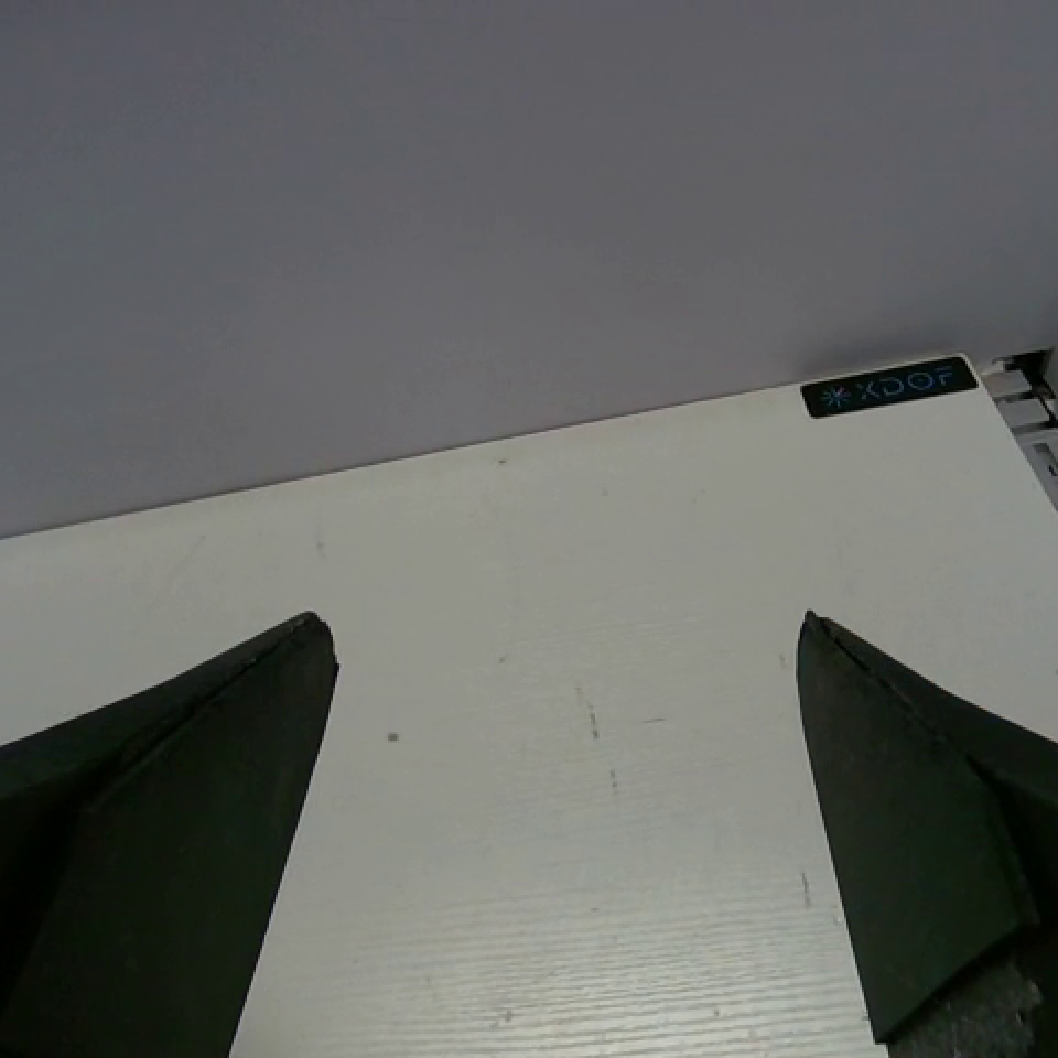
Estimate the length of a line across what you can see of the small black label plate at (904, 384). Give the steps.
True size: about 11.0 cm
Edges: (805, 402), (970, 372)
Size in pixels = sqrt((970 - 805)^2 + (402 - 372)^2) = 168 px
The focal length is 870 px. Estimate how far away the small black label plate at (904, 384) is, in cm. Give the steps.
Distance = focal length * true size / size in pixels = 870 * 11.0 / 168 = 57.0 cm
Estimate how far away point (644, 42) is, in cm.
41.6
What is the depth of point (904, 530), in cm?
50.0
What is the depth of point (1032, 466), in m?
0.534
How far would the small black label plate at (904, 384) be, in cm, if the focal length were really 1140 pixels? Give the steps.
Distance = focal length * true size / size in pixels = 1140 * 11.0 / 168 = 74.6 cm
